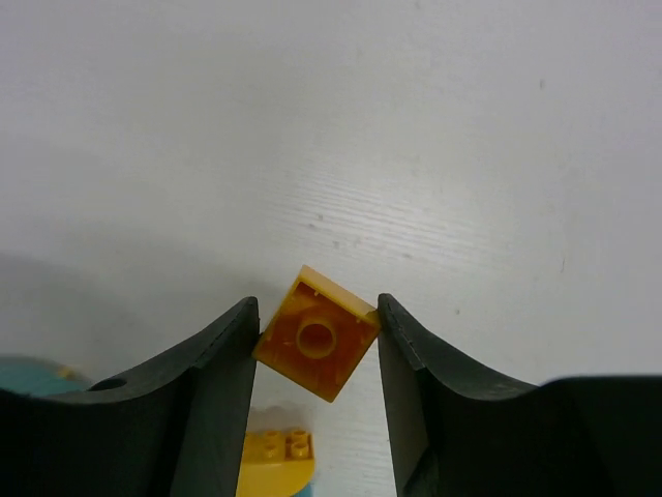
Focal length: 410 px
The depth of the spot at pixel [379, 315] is 13 cm.
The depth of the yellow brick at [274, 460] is 21 cm.
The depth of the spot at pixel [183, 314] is 24 cm.
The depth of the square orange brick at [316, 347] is 13 cm.
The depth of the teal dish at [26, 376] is 22 cm.
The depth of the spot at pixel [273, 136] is 24 cm.
